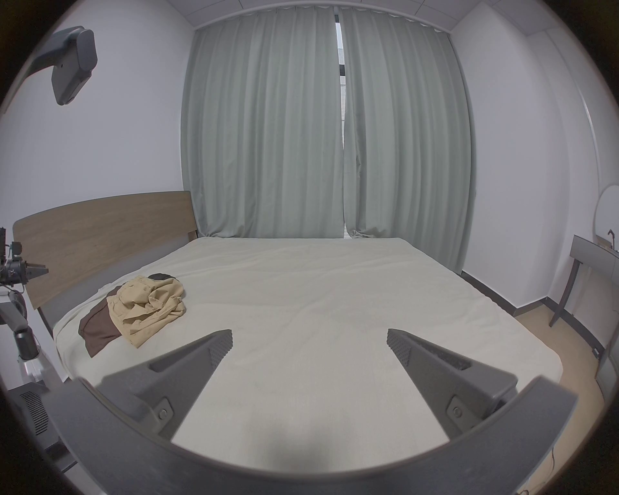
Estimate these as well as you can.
Give the 3D distance separating the spot at 459,232 and the spot at 165,154. -> 287 cm
Find the distance between the spot at 172,288 and the camera. -> 53 cm
Is the spot at 408,292 or is the spot at 343,235 the farther one from the camera? -> The spot at 343,235
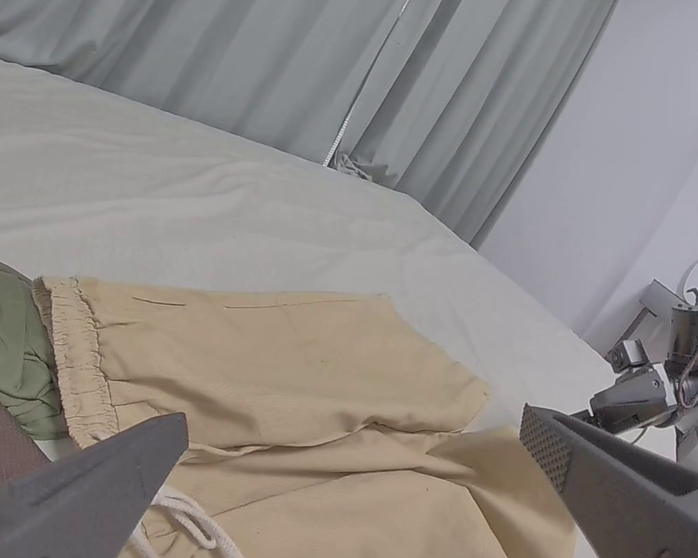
Give the 3D distance separating the spot at 52,443 and the spot at 20,277. -> 14 cm
Find the distance between the spot at 628,19 and the camera. -> 154 cm
Is the spot at 248,468 or is the spot at 61,212 the farther one from the camera? -> The spot at 61,212
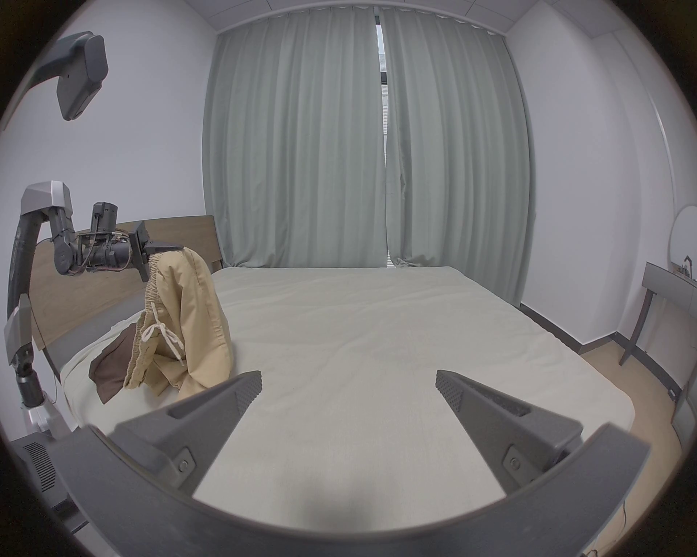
Give the 3D distance separating the spot at 270,364 and the spot at 309,262. -> 111 cm
Find the distance between the spot at 309,262 and the camera. -> 151 cm
Is the spot at 340,127 or is the spot at 252,202 the farther one from the camera? -> The spot at 252,202
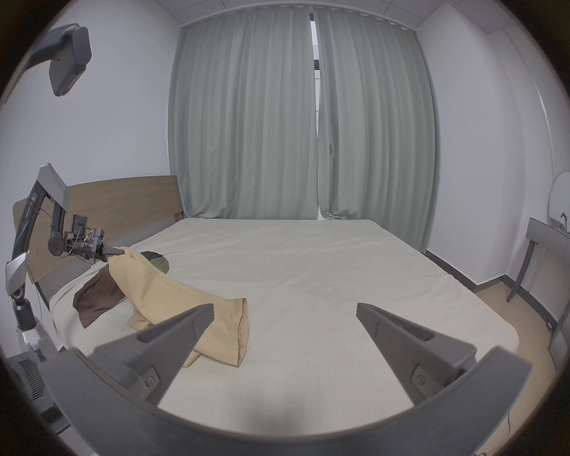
Give the 3D distance separating the spot at 316,307 and the spot at 325,149. -> 127 cm
Find the distance between the spot at 245,190 and the camera. -> 143 cm
Is the spot at 316,307 or is the spot at 325,149 the farther one from the camera? -> The spot at 325,149
